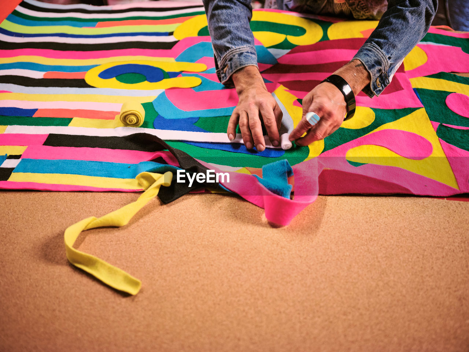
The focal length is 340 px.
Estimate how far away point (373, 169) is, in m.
0.903
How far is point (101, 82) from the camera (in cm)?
117.7
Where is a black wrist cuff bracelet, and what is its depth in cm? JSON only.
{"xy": [344, 92], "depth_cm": 88.2}
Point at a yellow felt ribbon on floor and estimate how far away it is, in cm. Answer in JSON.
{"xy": [114, 221], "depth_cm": 78.2}
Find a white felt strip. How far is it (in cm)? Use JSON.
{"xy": [133, 130], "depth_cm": 100.1}
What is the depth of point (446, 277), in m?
0.717
